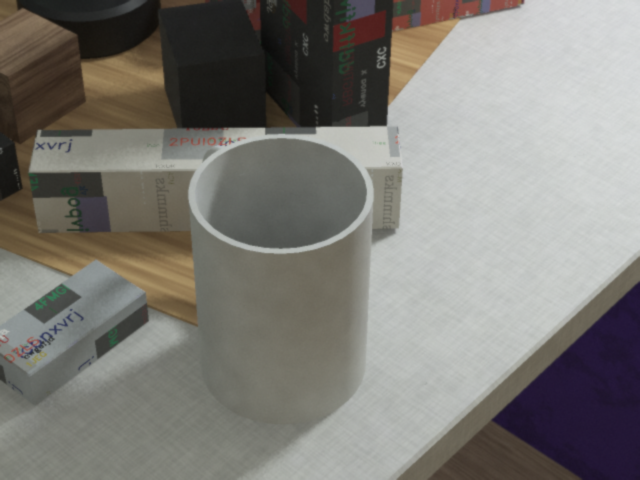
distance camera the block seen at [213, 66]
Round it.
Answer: ~78cm
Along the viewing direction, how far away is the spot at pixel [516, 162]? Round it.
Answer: ~81cm
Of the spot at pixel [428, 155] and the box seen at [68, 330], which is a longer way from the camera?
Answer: The spot at pixel [428, 155]
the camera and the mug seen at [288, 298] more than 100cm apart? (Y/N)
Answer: N
